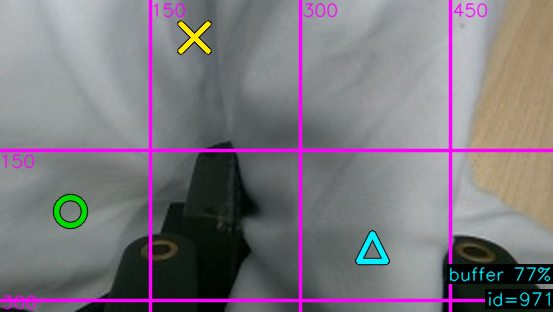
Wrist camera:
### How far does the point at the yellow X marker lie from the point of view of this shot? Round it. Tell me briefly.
Estimated at 12 cm.

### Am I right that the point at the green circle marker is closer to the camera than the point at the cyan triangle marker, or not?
no

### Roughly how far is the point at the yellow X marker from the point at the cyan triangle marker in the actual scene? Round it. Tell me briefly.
Approximately 8 cm.

